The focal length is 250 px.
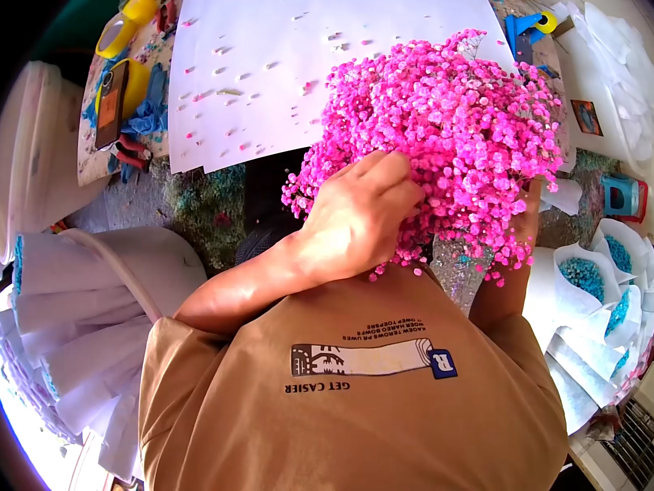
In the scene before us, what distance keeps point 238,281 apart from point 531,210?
37.1cm

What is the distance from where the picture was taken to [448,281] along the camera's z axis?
116.3cm

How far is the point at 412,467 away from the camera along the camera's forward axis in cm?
10.7

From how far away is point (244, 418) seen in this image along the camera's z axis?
146mm

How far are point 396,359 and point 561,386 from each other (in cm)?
127.6

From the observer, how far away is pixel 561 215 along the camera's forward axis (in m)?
1.137

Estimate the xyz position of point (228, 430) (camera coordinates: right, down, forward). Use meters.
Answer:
(-0.078, 0.133, 0.137)

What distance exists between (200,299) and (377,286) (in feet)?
0.689

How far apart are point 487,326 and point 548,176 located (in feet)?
0.873

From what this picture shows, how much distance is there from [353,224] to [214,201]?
903 mm

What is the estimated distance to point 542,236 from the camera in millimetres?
1121

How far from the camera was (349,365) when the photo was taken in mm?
183

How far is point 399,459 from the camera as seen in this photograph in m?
0.112

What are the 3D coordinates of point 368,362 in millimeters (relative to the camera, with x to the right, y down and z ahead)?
(31, 94, 185)

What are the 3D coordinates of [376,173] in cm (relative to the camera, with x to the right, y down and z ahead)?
(3.7, -5.6, 18.6)

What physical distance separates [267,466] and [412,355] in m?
0.144

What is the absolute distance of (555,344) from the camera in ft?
2.468

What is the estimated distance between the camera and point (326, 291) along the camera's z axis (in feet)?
0.859
